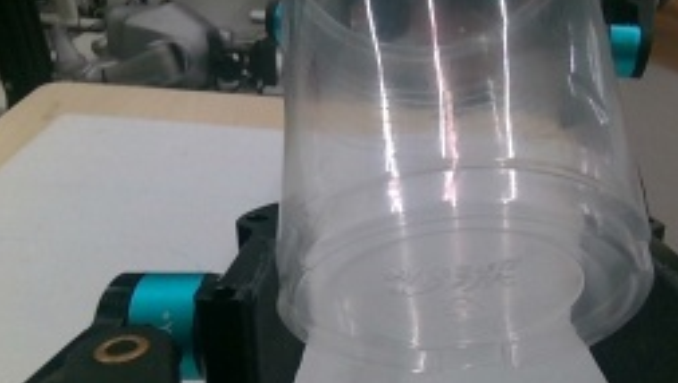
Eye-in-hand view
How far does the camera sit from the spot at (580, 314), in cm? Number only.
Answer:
8.5
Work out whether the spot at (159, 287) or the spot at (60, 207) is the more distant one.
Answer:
spot at (60, 207)
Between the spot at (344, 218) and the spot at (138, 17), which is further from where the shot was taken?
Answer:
spot at (138, 17)
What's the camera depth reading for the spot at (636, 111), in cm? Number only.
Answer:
213.4
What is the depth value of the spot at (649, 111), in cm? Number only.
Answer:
214.1
